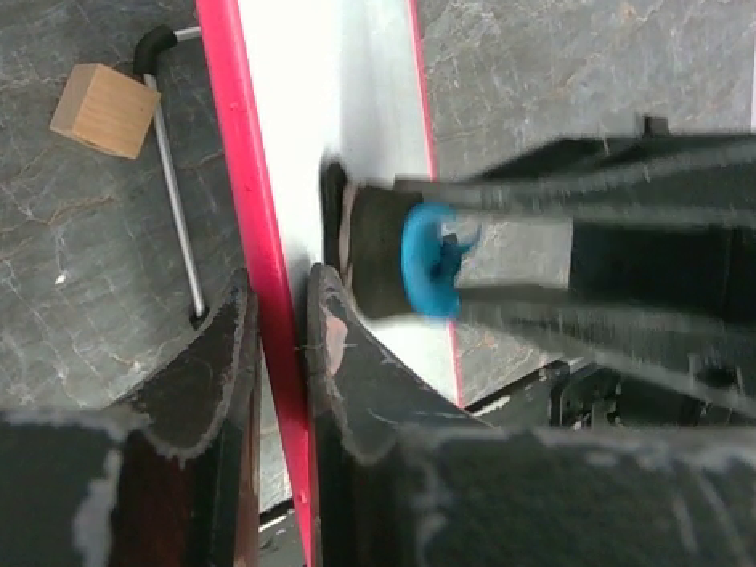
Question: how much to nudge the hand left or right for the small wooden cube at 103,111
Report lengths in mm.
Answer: 73 mm to the left.

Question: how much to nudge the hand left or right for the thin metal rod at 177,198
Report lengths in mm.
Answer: 52 mm to the left.

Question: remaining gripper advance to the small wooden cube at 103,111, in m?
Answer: 0.120 m.

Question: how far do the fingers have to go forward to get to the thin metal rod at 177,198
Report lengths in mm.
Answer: 127 mm.

